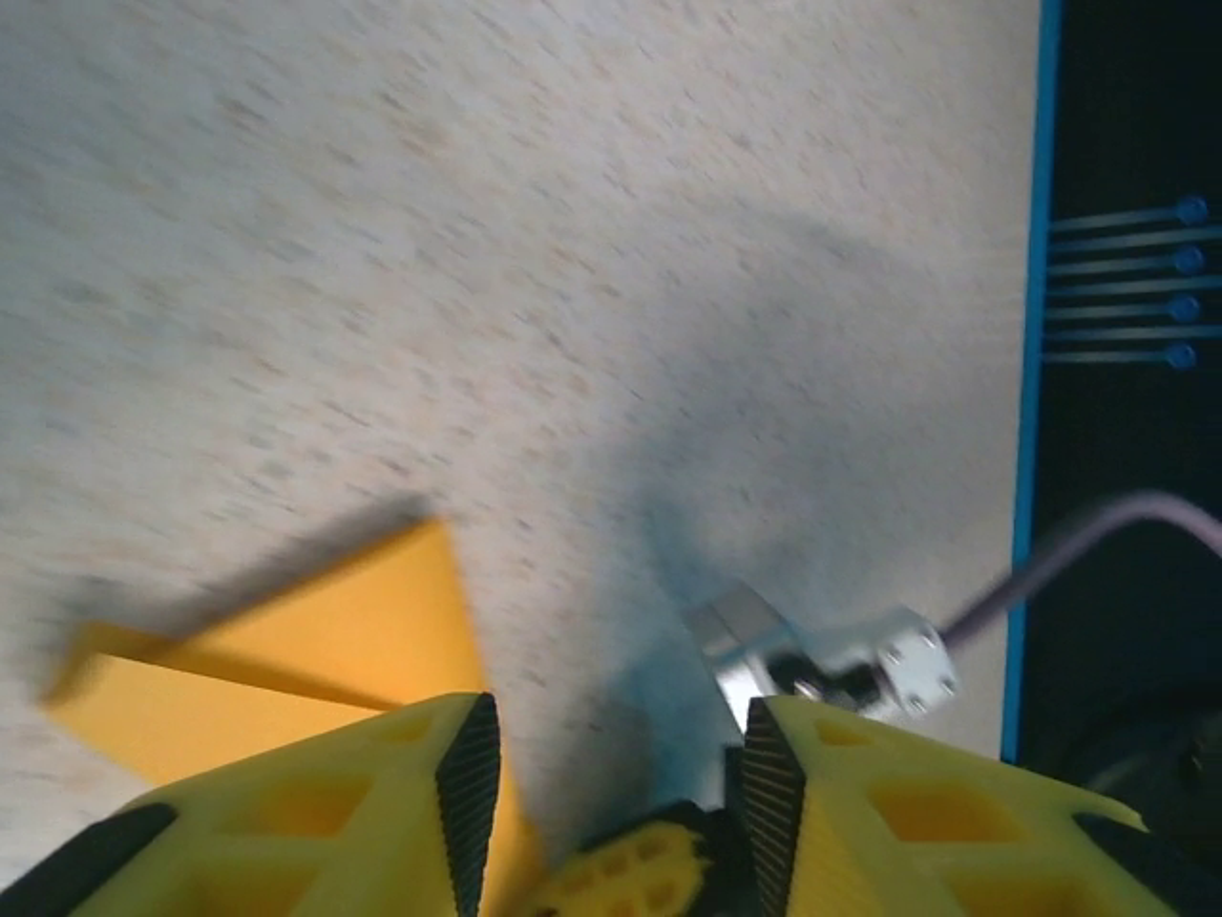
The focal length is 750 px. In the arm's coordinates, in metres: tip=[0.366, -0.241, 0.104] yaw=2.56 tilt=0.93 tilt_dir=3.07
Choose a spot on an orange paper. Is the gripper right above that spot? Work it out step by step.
Orange paper: at (287, 660)
Where the gripper would land: (281, 600)
Error right in the image ≈ 0.001 m
Error up in the image ≈ -0.012 m
Image right, in the arm's axes = (cos(yaw), sin(yaw)) = (cos(2.56), sin(2.56)) = (-0.836, 0.549)
Image up, in the arm's axes = (-sin(yaw), cos(yaw)) = (-0.549, -0.836)
Move = error right × image right + error up × image up = 0.001 × (-0.836, 0.549) + (-0.012) × (-0.549, -0.836) = (0.006, 0.011) m
New position = tip + move = (0.366, -0.241) + (0.006, 0.011) = (0.372, -0.230) m
Distance to move = √(0.006² + 0.011²) = 0.013 m
Lined up (within 0.02 m)? 0.013 < 0.02, so yes
